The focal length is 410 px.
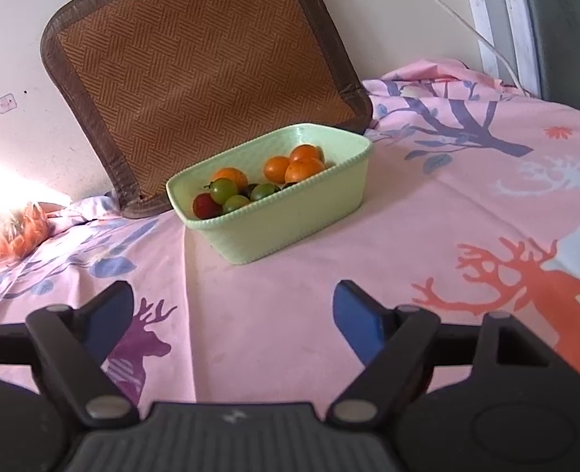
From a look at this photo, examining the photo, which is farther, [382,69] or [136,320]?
[382,69]

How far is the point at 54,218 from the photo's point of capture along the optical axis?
0.559 meters

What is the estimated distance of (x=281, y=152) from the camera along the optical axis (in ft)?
1.513

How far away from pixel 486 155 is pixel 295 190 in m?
0.198

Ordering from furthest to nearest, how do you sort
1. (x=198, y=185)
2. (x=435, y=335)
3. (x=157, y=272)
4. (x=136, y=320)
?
(x=198, y=185) > (x=157, y=272) > (x=136, y=320) > (x=435, y=335)

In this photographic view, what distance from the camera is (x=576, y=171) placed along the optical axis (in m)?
0.291

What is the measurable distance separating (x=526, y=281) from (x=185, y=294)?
0.808ft

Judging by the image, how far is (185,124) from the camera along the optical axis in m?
0.543

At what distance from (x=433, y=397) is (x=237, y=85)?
1.736 ft

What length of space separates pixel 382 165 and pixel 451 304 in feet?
0.691

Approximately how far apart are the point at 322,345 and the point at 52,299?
285mm

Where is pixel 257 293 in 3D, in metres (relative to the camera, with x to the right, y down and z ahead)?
(-0.023, 0.041, 0.299)

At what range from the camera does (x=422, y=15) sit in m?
0.557

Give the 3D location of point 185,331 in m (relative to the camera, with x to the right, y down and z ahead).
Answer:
(-0.070, 0.068, 0.278)

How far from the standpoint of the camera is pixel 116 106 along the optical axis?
1.696 feet

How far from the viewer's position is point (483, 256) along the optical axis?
25.8cm

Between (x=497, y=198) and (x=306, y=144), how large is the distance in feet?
0.669

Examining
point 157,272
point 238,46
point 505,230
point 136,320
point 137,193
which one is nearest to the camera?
point 505,230

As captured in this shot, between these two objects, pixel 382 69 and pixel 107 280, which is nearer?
pixel 107 280

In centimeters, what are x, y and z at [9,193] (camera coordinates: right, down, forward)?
(-43.9, -5.7, 54.6)

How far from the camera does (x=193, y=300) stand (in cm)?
30.7

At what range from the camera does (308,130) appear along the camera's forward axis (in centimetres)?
44.2

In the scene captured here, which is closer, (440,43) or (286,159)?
(286,159)
